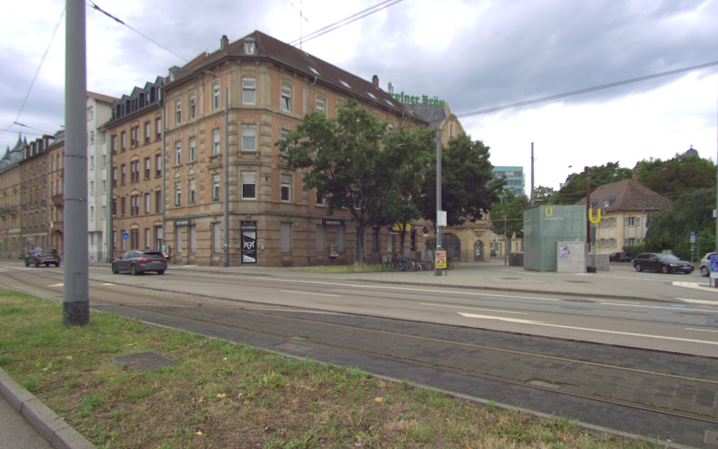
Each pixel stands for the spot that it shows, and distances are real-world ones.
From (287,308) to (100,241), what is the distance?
156ft

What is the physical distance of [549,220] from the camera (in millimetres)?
28152

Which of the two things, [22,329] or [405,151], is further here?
[405,151]

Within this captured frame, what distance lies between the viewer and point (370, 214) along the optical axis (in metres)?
34.8

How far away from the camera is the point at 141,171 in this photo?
43.1m

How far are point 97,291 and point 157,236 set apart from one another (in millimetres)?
26687

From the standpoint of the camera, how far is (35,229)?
210 feet

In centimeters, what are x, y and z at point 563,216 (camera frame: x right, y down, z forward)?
(1274, -45, 2814)

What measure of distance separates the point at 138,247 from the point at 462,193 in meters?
30.9

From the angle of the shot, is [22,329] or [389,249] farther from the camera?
[389,249]

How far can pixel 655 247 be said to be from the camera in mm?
60858

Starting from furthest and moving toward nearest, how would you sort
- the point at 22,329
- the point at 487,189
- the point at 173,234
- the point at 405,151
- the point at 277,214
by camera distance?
the point at 487,189
the point at 173,234
the point at 277,214
the point at 405,151
the point at 22,329

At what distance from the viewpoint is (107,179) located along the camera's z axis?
4806cm

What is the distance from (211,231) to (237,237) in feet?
10.5

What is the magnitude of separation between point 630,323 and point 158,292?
46.8ft

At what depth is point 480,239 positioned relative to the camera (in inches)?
2314

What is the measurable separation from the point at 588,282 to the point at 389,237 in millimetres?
27730

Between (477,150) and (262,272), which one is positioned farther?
(477,150)

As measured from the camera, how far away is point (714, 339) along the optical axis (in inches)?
292

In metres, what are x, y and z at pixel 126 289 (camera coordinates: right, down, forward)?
(-8.90, 2.44, 16.89)

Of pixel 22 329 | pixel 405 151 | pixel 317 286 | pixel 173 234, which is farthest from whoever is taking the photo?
pixel 173 234

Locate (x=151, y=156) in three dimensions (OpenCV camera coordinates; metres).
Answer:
(-19.61, -6.22, 41.93)

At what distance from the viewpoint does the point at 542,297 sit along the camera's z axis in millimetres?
15110
